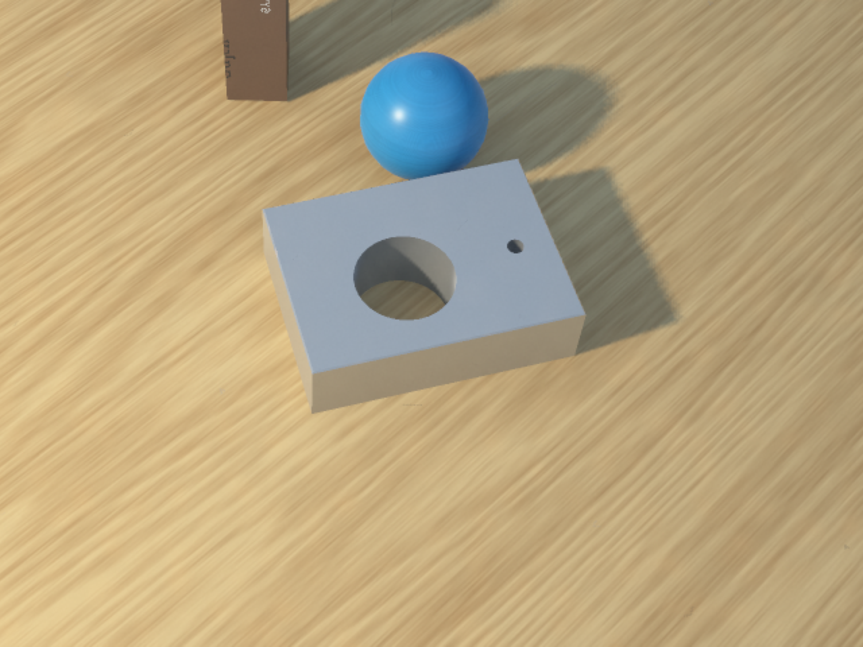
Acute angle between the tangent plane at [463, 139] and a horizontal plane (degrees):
70°
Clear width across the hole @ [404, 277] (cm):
3.2 cm
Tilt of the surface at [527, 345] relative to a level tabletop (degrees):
90°
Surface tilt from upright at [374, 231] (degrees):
90°
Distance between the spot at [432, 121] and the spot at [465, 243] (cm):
4.2 cm
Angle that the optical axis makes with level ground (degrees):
56°
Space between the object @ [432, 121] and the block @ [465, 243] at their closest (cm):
0.5 cm
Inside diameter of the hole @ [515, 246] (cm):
0.5 cm
